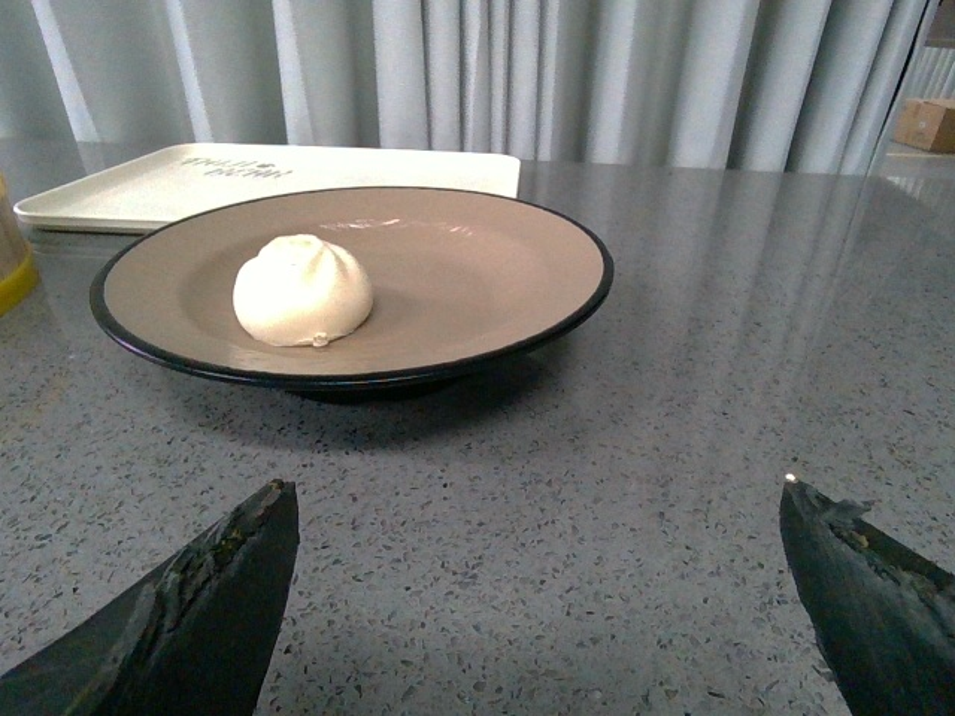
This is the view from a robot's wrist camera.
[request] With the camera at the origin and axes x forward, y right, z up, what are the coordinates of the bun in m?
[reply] 0.231, -0.068, 0.029
